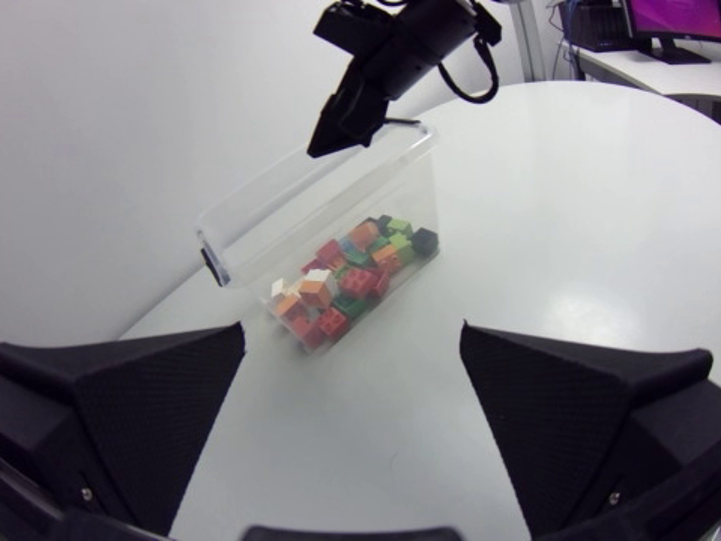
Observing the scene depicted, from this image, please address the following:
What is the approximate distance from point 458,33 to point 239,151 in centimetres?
55.0

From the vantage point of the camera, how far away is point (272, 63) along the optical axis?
60.1 cm

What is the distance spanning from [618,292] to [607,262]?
4.9cm

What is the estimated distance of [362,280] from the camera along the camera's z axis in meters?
0.399

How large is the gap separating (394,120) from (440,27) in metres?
0.197

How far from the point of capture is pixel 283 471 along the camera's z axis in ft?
1.033

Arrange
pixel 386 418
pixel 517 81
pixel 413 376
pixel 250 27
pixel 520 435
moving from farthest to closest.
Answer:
1. pixel 517 81
2. pixel 250 27
3. pixel 413 376
4. pixel 386 418
5. pixel 520 435

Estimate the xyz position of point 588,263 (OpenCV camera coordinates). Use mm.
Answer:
(286, -3, 360)

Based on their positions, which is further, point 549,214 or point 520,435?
point 549,214

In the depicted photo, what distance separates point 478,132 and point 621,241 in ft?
1.414

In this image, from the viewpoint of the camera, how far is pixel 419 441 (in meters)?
0.298

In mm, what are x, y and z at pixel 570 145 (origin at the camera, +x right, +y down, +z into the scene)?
(412, -235, 540)

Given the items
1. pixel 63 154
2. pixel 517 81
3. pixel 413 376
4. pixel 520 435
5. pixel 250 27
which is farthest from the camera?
pixel 517 81

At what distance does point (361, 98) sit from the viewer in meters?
0.248

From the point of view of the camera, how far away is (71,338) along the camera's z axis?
21.14 inches

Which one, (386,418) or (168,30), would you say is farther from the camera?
(168,30)

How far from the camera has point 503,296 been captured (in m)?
0.380

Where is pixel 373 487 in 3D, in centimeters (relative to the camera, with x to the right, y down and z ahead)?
(1.3, 20.7, 27.7)

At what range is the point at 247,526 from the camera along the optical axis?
0.272m

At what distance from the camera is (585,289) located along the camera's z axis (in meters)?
0.340

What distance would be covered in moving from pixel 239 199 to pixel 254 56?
37.5 cm

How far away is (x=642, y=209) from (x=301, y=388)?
0.538 meters

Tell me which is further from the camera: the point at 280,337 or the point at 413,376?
the point at 280,337
